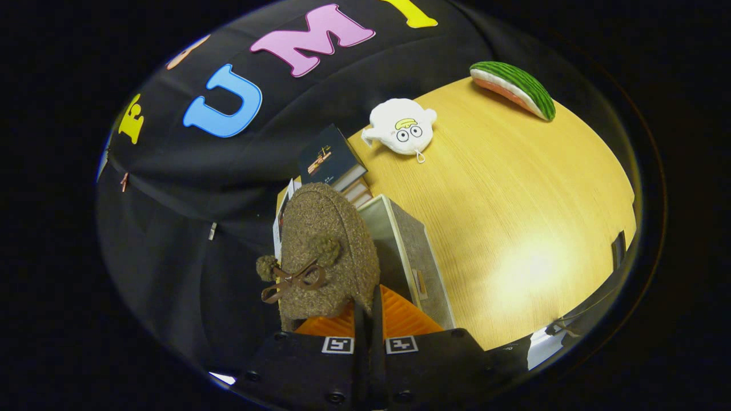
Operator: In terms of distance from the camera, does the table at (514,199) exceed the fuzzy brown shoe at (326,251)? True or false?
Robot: True.
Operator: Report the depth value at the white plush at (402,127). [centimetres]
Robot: 37.6
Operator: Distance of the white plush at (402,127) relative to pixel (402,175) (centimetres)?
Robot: 13.6
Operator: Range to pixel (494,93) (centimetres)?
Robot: 36.1
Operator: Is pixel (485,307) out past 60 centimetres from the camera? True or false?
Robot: False.
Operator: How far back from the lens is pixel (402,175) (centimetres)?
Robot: 44.8
